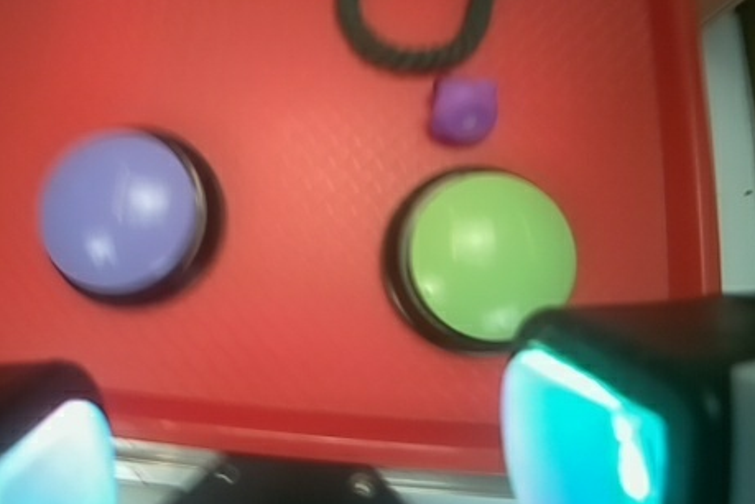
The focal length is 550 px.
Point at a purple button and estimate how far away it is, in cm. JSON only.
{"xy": [122, 205], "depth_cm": 23.6}
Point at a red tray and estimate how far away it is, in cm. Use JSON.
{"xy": [101, 2], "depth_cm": 28.6}
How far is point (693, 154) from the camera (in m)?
0.26
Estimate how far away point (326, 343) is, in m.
0.26
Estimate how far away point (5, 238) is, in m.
0.26
